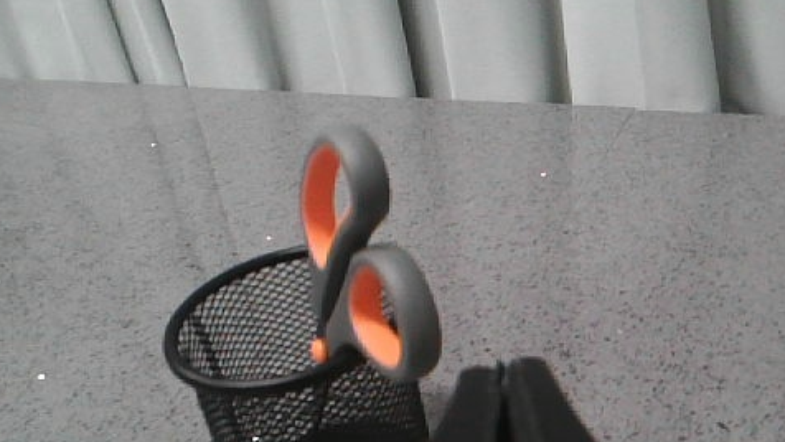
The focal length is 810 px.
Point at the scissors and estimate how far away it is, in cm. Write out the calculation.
Pixel: (371, 296)
Edges: (360, 129), (377, 367)
Apparent span = sqrt((377 - 360)^2 + (367 - 129)^2) = 239 px
Physical span ≈ 7.0 cm
Depth = focal length * physical span / apparent span = 810 * 7.0 / 239 = 23.7 cm
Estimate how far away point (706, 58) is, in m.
0.677
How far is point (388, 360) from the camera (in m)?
0.234
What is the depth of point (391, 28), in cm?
75.9
